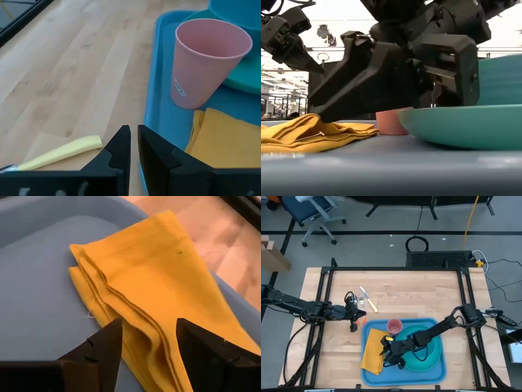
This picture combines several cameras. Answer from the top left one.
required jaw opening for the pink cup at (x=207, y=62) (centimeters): 7.7
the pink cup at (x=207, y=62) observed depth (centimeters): 19.3
